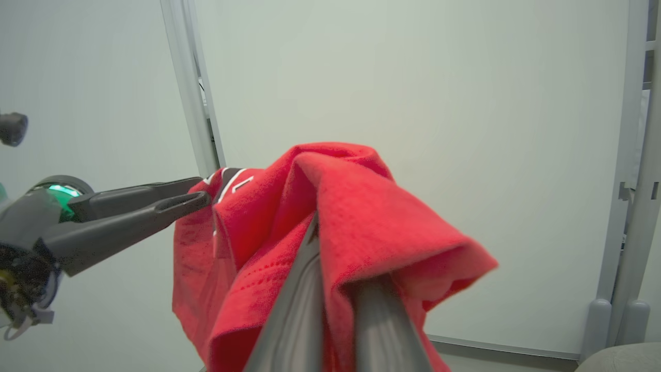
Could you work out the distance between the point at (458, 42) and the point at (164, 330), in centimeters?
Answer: About 91.4 cm apart.
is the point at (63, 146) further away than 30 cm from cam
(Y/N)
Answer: Y
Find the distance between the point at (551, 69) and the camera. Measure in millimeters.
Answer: The point at (551, 69) sits about 465 mm away.
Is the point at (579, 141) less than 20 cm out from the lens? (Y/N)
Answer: N
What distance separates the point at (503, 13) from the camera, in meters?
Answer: Around 0.463 m.
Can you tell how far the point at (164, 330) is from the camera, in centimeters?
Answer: Maybe 59.0 cm.
